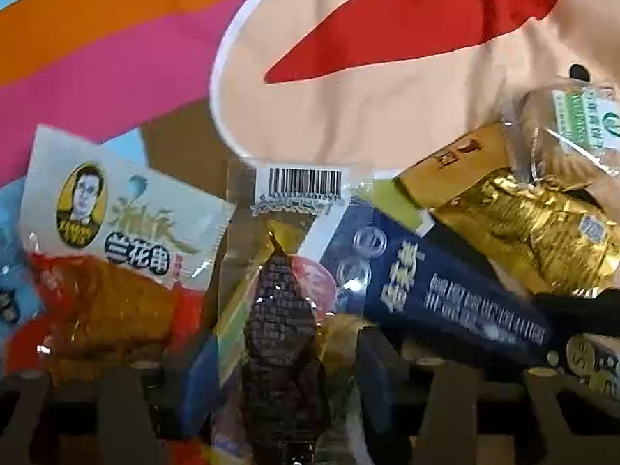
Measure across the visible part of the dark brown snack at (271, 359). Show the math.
Actual size ≈ 2.3 cm
Endpoints: (242, 363), (317, 353)
Size in pixels = sqrt((317 - 242)^2 + (363 - 353)^2) = 76 px
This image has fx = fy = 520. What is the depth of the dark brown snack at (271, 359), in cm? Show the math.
Distance from the camera = focal length * actual size / size in pixels = 520 * 2.3 / 76 = 15.7 cm
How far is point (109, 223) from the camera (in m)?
0.157
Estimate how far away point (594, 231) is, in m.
0.207
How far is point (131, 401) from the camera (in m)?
0.086
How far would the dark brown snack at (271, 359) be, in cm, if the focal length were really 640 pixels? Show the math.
Distance from the camera = focal length * actual size / size in pixels = 640 * 2.3 / 76 = 19.4 cm
